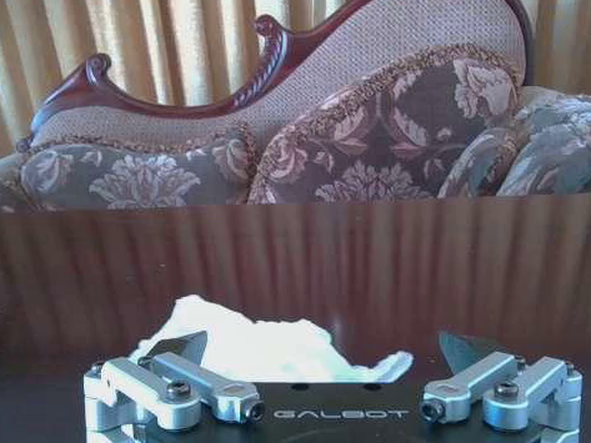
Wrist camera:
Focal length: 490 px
(1) How much further from the lens than the spot at <516, 25> is the spot at <90, 3>? Answer in m. Number only.
Solution: 0.60
(2) How much further from the lens than the spot at <417, 166> is the spot at <283, 125>? Answer in m. Number only.
Solution: 0.23
(3) the depth at the spot at <164, 99>? Answer in m. Number only.
Solution: 2.15
(4) What's the depth of the spot at <165, 71> in this frame? Answer in m. Number only.
Solution: 2.11
(5) What is the depth value of the spot at <5, 30>? Answer in m. Number only.
Solution: 2.11
